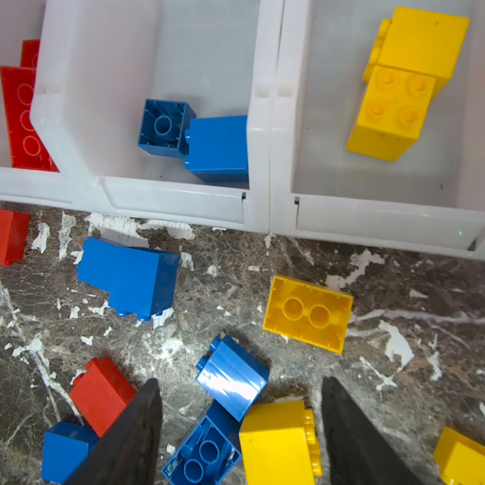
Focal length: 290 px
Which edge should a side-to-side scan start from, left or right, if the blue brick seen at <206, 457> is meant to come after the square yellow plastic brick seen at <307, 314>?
right
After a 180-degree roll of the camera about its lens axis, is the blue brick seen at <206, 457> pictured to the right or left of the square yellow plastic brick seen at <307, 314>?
right
